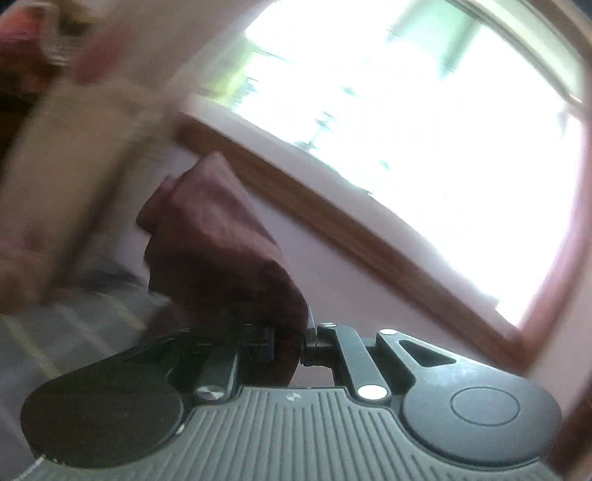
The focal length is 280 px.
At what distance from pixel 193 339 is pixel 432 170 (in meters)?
0.749

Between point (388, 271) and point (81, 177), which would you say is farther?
point (388, 271)

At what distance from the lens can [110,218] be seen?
1.595 ft

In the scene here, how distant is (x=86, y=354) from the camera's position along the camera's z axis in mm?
300

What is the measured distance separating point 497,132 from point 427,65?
0.297 m

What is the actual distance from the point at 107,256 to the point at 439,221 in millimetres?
827

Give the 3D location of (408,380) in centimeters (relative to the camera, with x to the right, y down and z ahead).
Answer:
(3.3, 3.8, 6.5)

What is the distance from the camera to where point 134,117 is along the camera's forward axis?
0.398 metres

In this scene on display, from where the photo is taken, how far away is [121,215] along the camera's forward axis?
50.9 cm

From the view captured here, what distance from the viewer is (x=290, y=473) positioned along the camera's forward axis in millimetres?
36

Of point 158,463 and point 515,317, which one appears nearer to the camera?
point 158,463

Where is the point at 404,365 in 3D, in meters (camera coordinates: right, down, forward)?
(0.033, 0.035, 0.071)

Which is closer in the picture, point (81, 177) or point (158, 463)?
point (158, 463)

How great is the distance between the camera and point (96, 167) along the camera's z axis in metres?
0.382

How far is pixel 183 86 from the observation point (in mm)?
455

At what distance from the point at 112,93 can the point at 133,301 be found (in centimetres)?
39.7

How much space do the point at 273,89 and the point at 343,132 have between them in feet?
0.801

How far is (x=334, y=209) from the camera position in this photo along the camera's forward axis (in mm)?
535

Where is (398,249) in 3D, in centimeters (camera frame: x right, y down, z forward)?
(21.4, 1.1, 52.4)

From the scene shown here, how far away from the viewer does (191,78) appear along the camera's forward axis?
45.7 centimetres

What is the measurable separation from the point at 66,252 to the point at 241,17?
23.32 inches

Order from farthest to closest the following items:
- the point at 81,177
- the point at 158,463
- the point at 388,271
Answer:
the point at 388,271 > the point at 81,177 > the point at 158,463

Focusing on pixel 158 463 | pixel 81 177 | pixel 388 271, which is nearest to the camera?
pixel 158 463
